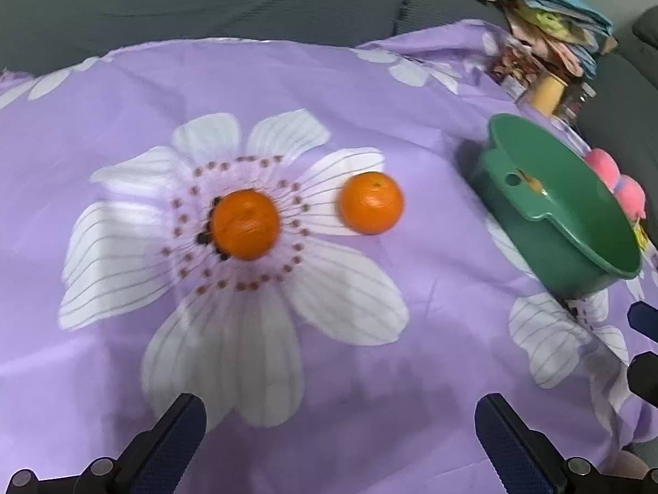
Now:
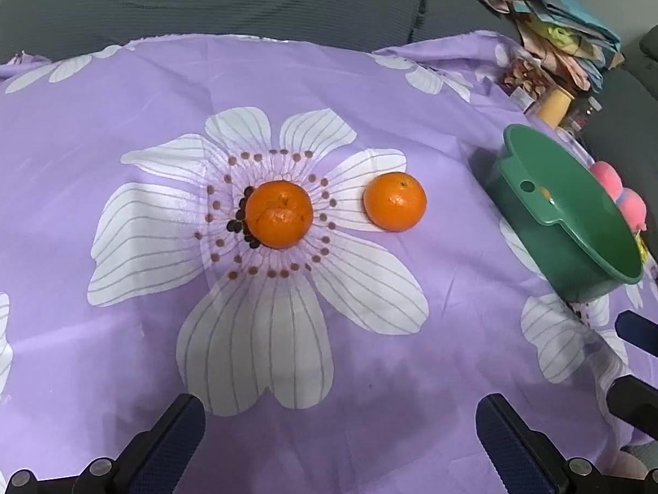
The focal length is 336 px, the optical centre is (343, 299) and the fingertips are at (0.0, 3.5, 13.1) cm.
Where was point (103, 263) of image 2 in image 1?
[72, 285]
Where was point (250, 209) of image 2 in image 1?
[217, 221]
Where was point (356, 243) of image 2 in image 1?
[331, 249]
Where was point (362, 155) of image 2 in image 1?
[335, 156]
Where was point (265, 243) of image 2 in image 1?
[234, 254]
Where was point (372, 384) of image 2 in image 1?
[346, 398]
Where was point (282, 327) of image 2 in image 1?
[251, 343]
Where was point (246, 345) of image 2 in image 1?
[213, 363]
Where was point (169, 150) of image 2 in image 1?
[137, 164]
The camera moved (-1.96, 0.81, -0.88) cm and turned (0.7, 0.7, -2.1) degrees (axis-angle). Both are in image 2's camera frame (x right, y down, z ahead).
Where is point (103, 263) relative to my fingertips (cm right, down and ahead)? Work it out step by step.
Match in image 1: (72, 285)
Lens distortion: too large to triangulate
Depth ≈ 14.6 cm
Right of the camera ≈ -12.9 cm
Down from the camera ≈ -2.0 cm
Offset = (right, down, depth) − fingertips = (-12.9, -2.0, 14.6) − (0.0, 3.5, 13.1) = (-12.9, -5.5, 1.5) cm
Between the fingers? no
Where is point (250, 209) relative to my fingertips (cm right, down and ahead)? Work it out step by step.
Match in image 1: (217, 221)
Lens distortion: too large to triangulate
Depth ≈ 19.4 cm
Right of the camera ≈ -5.6 cm
Down from the camera ≈ -5.5 cm
Offset = (right, down, depth) − fingertips = (-5.6, -5.5, 19.4) − (0.0, 3.5, 13.1) = (-5.6, -9.0, 6.3) cm
Between the fingers? no
